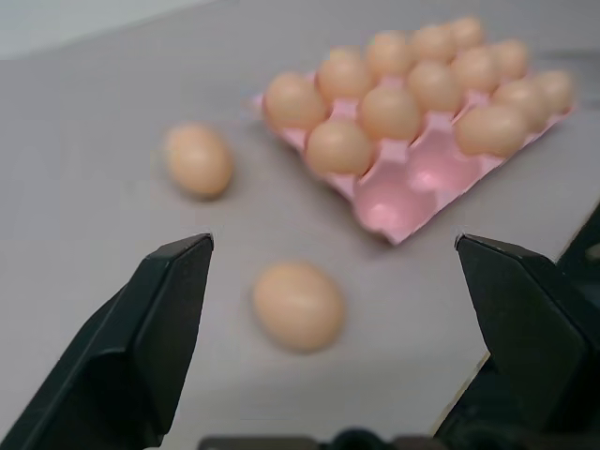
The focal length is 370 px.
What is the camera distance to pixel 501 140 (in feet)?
0.755

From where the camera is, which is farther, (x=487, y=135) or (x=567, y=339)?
(x=487, y=135)

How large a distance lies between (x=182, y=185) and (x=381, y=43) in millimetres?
176

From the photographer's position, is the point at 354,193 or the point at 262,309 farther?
the point at 354,193

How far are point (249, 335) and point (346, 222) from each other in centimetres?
9.0

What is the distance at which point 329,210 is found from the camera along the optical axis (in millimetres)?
232

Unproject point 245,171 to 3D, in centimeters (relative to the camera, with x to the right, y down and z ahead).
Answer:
(-3.6, -3.6, 24.0)

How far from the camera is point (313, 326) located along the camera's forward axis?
0.161 meters

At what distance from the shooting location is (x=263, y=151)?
9.95 inches

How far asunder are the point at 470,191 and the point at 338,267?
0.394ft

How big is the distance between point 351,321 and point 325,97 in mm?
150

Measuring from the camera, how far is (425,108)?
24.7 centimetres

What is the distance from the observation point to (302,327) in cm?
16.0

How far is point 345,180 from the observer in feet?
0.677

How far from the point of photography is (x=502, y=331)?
82 millimetres

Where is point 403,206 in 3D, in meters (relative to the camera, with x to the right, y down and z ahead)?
(0.064, -0.012, 0.228)

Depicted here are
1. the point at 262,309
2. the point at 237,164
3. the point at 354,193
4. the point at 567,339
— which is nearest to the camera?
the point at 567,339

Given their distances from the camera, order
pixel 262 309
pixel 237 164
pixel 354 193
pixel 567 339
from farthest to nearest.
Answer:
pixel 237 164, pixel 354 193, pixel 262 309, pixel 567 339

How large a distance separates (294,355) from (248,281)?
0.148 feet

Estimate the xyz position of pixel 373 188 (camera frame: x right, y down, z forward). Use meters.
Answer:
(0.045, -0.023, 0.227)

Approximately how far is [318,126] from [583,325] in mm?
175

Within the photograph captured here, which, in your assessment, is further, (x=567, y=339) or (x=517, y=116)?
(x=517, y=116)

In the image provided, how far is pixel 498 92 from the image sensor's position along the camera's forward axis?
0.841 ft
